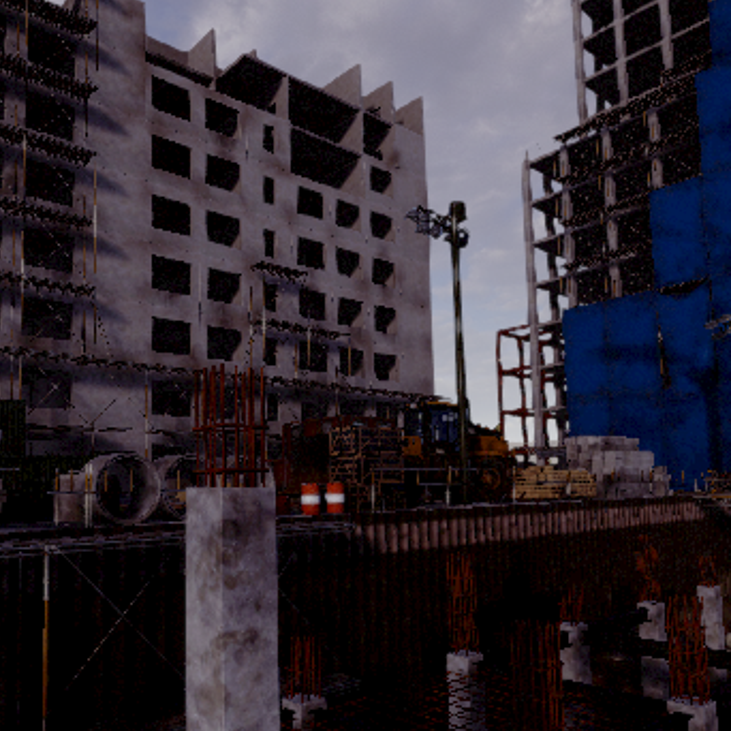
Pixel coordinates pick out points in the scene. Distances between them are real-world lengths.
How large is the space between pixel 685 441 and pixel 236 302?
1403 inches

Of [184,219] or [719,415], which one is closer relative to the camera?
[184,219]

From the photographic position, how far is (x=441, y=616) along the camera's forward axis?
71.6ft

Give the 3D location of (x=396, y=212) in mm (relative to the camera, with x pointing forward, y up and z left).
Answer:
(61100, 12918, -2324)

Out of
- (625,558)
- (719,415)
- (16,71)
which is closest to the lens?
(625,558)

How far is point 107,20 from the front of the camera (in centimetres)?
4358

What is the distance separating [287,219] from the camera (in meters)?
51.9

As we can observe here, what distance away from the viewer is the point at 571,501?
1144 inches

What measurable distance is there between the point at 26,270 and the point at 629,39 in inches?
2444

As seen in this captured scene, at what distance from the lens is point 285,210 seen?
170 feet

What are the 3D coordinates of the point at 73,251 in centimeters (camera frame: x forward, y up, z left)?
(3945, 661, 1728)

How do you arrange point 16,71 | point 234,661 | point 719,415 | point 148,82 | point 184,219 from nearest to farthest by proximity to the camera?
point 234,661
point 16,71
point 148,82
point 184,219
point 719,415

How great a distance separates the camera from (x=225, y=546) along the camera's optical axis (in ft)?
18.9

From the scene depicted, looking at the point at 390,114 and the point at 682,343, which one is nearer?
the point at 682,343

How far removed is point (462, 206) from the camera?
87.3 feet

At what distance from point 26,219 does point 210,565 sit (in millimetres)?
37881

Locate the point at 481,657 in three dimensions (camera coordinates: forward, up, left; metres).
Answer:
(15.95, -6.95, -2.69)

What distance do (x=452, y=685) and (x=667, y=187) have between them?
5212cm

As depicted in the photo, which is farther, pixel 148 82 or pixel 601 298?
pixel 601 298

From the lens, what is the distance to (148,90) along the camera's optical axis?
147ft

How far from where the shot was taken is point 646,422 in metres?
56.8

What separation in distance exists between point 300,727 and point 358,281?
4633 centimetres

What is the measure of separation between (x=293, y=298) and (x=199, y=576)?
45.9 metres
